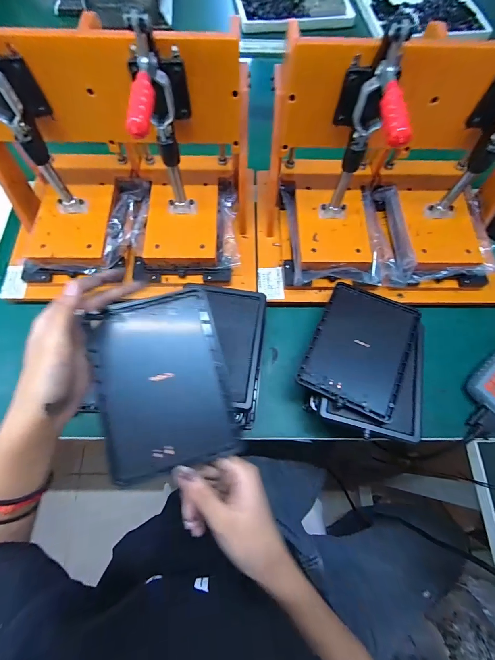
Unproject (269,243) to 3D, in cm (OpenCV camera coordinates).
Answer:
(3.5, -14.0, 48.9)

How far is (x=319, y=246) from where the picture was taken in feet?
1.431

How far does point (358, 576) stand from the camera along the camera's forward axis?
47.5 centimetres

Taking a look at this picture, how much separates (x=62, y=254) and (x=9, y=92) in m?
0.182

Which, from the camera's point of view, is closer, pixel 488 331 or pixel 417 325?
pixel 417 325

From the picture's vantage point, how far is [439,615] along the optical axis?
853 millimetres

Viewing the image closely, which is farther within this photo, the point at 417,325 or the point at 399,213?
the point at 399,213

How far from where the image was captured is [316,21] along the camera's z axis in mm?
694

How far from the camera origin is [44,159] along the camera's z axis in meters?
0.374

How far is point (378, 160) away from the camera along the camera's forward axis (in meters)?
0.478

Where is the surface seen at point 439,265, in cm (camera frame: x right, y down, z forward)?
(27.9, -9.3, 43.9)

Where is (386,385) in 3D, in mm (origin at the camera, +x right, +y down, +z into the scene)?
(165, 66, 359)

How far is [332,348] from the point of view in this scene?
38.5 centimetres

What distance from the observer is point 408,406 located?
355mm

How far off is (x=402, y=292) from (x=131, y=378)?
398 mm

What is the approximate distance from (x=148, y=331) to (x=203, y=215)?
9.16 inches

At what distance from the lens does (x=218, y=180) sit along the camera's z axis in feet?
1.557

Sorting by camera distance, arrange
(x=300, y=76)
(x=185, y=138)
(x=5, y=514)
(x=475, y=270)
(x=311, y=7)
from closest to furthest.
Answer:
(x=5, y=514) → (x=300, y=76) → (x=185, y=138) → (x=475, y=270) → (x=311, y=7)

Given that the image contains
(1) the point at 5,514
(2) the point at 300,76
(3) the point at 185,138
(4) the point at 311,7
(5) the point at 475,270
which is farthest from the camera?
(4) the point at 311,7

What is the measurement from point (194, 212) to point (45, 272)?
0.237 meters

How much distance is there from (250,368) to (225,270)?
15.9 cm

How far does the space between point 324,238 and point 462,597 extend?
3.689 ft

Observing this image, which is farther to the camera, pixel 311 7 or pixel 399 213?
pixel 311 7
